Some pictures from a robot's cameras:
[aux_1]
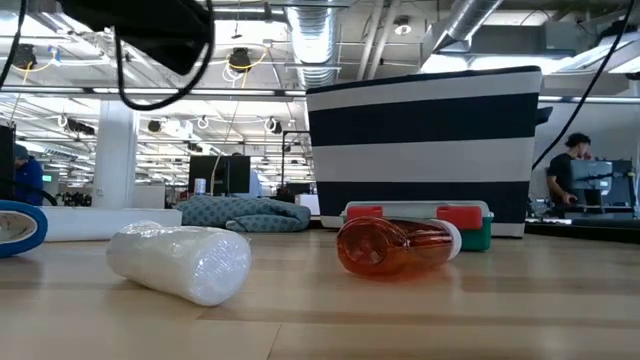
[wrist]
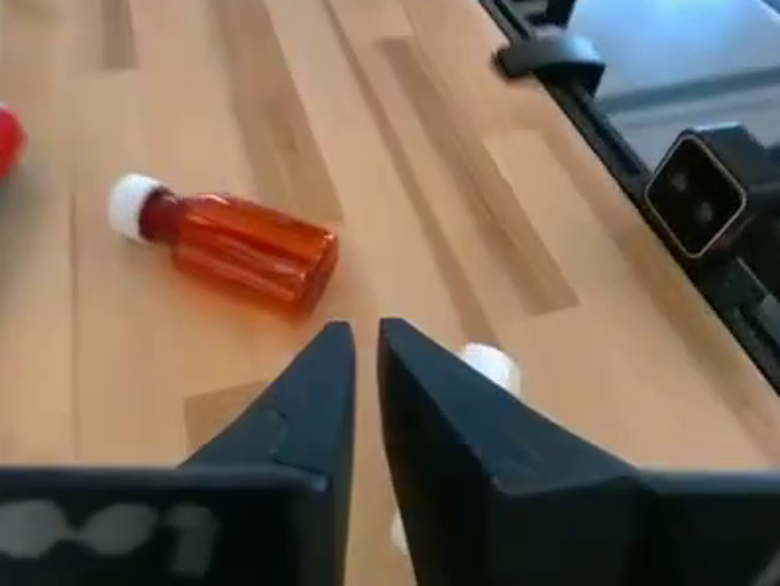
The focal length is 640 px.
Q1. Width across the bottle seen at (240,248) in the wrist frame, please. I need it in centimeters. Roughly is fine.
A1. 4 cm

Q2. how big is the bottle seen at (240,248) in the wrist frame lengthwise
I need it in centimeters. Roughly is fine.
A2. 11 cm

